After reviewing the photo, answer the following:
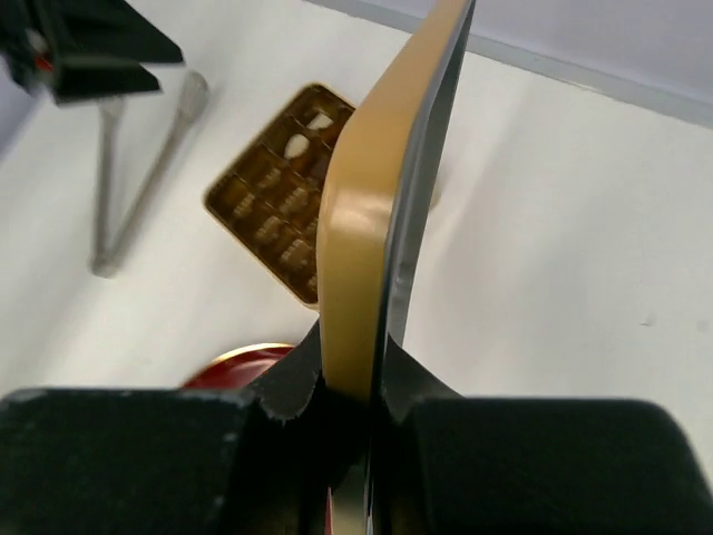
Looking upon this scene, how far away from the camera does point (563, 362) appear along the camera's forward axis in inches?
15.38

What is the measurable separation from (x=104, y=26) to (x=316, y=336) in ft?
0.975

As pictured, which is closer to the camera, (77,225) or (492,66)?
(492,66)

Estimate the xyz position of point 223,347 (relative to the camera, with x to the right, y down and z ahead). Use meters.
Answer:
(-0.147, 0.087, 0.474)

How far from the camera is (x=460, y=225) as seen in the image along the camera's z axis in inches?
17.48

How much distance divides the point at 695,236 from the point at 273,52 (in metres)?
0.512

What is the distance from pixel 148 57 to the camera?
30.7 centimetres

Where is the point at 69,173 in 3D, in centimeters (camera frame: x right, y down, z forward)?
(-39.7, -12.9, 59.3)

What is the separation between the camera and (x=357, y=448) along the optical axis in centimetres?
9.0

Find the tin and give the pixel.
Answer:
(384, 201)

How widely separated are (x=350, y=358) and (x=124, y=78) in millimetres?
348

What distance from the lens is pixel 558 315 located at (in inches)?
15.80

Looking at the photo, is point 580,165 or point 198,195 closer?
point 580,165

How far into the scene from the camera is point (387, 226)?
0.066 metres

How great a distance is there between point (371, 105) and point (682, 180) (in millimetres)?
447

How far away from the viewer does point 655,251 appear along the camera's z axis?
39.5cm

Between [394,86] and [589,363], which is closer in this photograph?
[394,86]

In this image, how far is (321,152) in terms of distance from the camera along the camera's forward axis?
453mm
